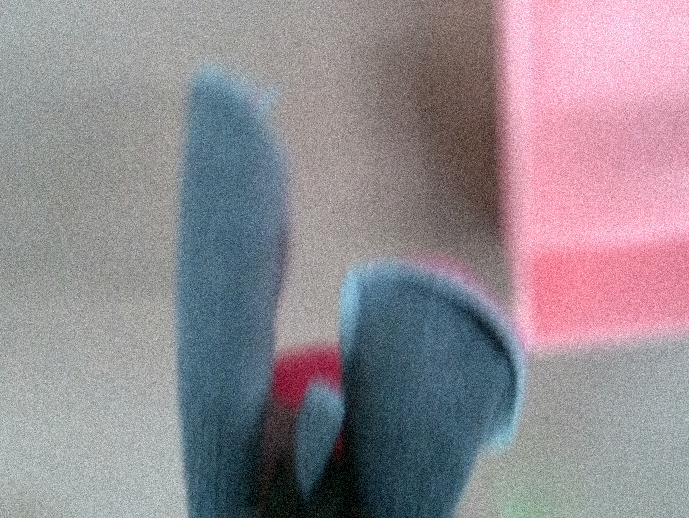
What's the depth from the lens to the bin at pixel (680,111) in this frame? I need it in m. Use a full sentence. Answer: The camera's distance to the bin at pixel (680,111) comes out to 0.419m.
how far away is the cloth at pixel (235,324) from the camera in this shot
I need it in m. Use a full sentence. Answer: Relative to the camera, the cloth at pixel (235,324) sits at a depth of 0.172m.
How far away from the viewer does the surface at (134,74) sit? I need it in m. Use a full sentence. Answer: The distance from the camera to the surface at (134,74) is 0.415m.
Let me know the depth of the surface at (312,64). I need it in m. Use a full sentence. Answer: The image puts the surface at (312,64) at a depth of 0.410m.
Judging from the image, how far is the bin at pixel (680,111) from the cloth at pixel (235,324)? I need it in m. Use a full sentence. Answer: The cloth at pixel (235,324) lies at a distance from the bin at pixel (680,111) of about 0.374m.
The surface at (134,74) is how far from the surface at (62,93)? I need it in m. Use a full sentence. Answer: The estimated distance from the surface at (134,74) to the surface at (62,93) is 0.052m.
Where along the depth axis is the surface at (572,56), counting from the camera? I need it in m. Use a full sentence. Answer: The camera's distance to the surface at (572,56) comes out to 0.400m.
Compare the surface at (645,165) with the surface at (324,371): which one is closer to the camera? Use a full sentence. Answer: Comparing how far the surface at (645,165) and the surface at (324,371) are from the camera, the nearer is the surface at (324,371).
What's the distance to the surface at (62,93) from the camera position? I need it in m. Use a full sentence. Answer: The image puts the surface at (62,93) at a depth of 0.423m.
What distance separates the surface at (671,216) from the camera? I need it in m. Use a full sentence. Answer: The z-distance from the camera to the surface at (671,216) is 0.459m.
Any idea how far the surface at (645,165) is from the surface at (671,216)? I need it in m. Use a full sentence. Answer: The direct distance between the surface at (645,165) and the surface at (671,216) works out to 0.049m.
